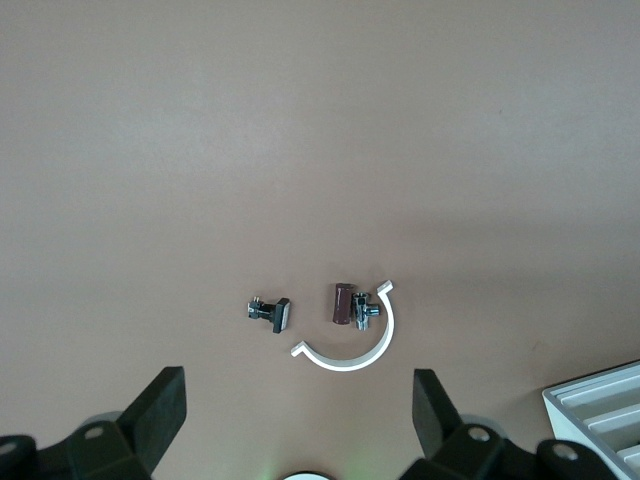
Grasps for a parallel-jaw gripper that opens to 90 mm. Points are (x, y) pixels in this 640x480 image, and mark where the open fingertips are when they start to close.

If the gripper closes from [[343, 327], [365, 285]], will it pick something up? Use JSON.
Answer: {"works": true}

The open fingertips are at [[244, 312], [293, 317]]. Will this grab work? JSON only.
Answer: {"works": true}

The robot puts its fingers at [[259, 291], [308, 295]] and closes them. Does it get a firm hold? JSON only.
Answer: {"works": false, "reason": "slips"}

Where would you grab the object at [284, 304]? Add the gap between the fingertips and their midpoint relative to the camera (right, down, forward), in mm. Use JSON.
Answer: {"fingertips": [[245, 314], [293, 313]], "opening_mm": 79, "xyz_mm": [-88, 114, 632]}

